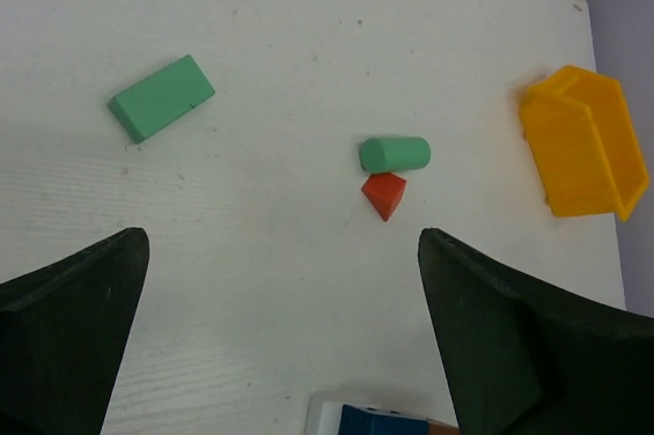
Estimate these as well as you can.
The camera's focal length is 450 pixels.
Setting something down next to the mint green cylinder at column 382, row 153 but not between the mint green block at column 155, row 101 and the mint green cylinder at column 382, row 153, which side of the mint green cylinder at column 382, row 153 should it go, left or right?
right
In a mirror-image copy of this picture, where would the mint green cylinder at column 382, row 153 be relative to the mint green block at column 155, row 101: left or right?
left
In a coordinate system for this image where y increases upward, would the blue block at column 372, row 433 get a lower y value than the mint green cylinder at column 382, row 153?
yes
